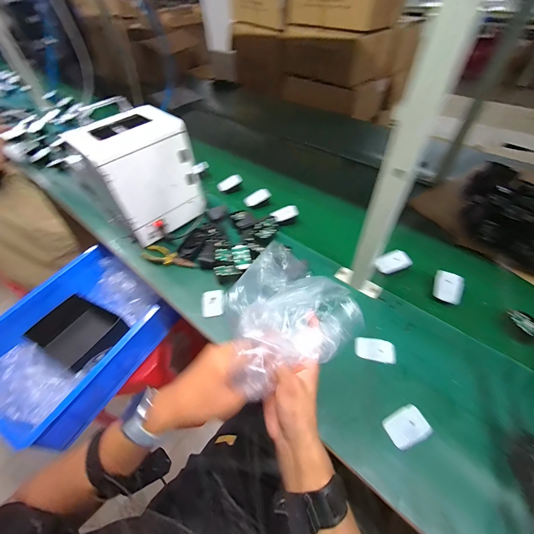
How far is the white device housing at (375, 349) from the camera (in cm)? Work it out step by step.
Opposite edges: (354, 345), (395, 354)
Actual span across the view ≈ 8.4 cm
Span in pixels = √((395 - 354)² + (354 - 345)²) = 42 px
Focal length ≈ 260 px
Distance from the camera = focal length × actual span / span in pixels = 260 × 8.4 / 42 = 52.0 cm
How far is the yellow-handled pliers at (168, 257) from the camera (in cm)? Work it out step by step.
Opposite edges: (142, 252), (196, 265)
Actual span across the view ≈ 14.8 cm
Span in pixels = √((196 - 142)² + (265 - 252)²) = 56 px
Distance from the camera = focal length × actual span / span in pixels = 260 × 14.8 / 56 = 68.7 cm
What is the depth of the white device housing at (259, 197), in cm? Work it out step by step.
Opposite edges: (244, 203), (270, 192)
Actual span across the view ≈ 8.9 cm
Span in pixels = √((270 - 244)² + (203 - 192)²) = 28 px
Distance from the camera = focal length × actual span / span in pixels = 260 × 8.9 / 28 = 82.6 cm
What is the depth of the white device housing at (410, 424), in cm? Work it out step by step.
Opposite edges: (395, 411), (418, 443)
Actual span across the view ≈ 6.7 cm
Span in pixels = √((418 - 395)² + (443 - 411)²) = 39 px
Distance from the camera = focal length × actual span / span in pixels = 260 × 6.7 / 39 = 44.7 cm
